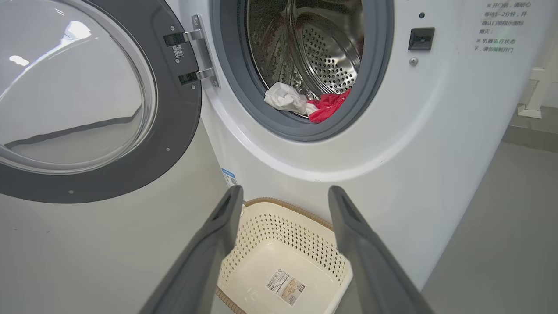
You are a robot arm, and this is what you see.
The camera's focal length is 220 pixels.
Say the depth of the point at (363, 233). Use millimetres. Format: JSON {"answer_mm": 74}
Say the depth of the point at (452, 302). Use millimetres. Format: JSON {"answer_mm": 404}
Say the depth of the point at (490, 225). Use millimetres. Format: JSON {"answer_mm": 539}
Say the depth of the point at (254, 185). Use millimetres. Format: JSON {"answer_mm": 605}
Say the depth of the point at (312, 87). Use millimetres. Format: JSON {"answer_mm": 749}
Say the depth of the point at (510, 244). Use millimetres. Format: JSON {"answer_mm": 486}
